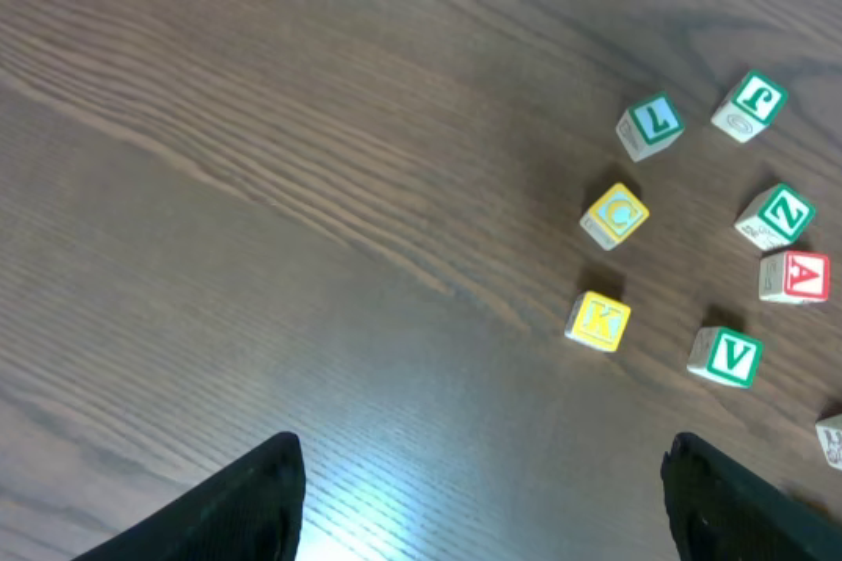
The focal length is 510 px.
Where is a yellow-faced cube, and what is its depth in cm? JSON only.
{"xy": [618, 213], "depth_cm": 32.9}
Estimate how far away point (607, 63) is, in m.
0.374
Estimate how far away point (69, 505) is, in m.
0.332
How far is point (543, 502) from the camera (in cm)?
33.5
